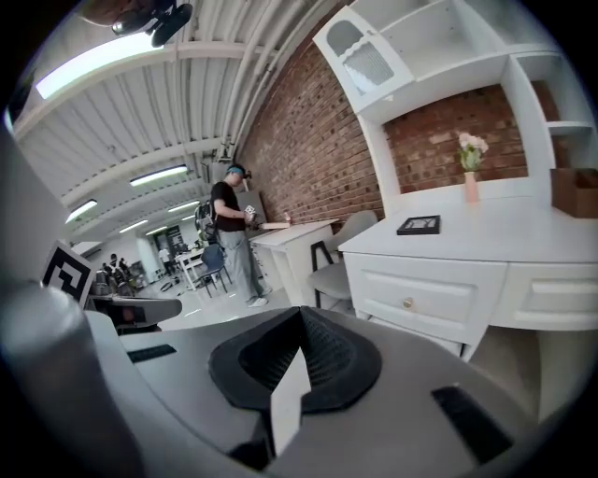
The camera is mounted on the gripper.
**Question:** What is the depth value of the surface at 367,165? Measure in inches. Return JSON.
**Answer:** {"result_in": 34}

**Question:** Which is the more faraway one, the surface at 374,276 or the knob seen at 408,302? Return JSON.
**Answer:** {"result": "surface at 374,276"}

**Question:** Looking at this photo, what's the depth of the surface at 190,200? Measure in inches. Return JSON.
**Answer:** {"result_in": 140}

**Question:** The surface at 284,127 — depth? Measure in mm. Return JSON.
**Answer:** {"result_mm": 1342}

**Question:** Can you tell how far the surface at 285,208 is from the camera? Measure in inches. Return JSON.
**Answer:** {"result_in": 75}

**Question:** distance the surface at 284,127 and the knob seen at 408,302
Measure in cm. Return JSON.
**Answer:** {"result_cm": 182}

